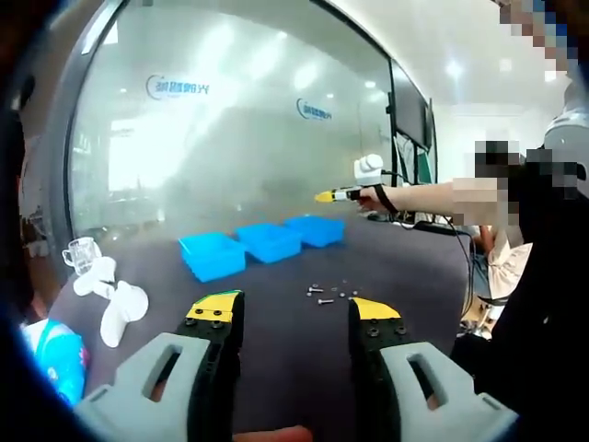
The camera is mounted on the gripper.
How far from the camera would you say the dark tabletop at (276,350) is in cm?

18.7

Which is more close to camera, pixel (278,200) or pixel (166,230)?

pixel (166,230)

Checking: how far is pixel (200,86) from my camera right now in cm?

50.7

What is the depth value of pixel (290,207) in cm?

86.7

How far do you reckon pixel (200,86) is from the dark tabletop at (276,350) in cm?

75.7

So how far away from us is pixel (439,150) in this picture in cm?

260.2

